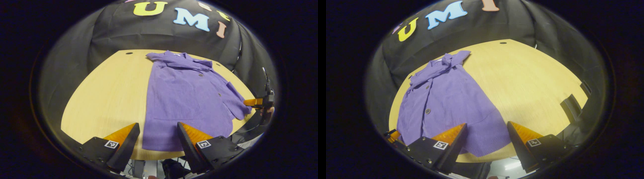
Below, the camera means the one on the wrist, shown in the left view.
Along the viewing direction, how far away is the light wooden table located at (109, 94)? Give it in metres. Just the number. Answer: 0.210
Along the viewing direction, how far away is the point at (212, 71)? Give it in metres. Just the number. Answer: 0.392
Along the viewing direction, how far away is the point at (146, 37)? Give it in metres. Just the number. Answer: 0.582
Along the viewing direction, how far away is the point at (166, 112)? Give it in metres. Just the number. Answer: 0.183
Along the viewing direction, how far away is the point at (176, 94)? Give it in metres. Just the number. Answer: 0.232
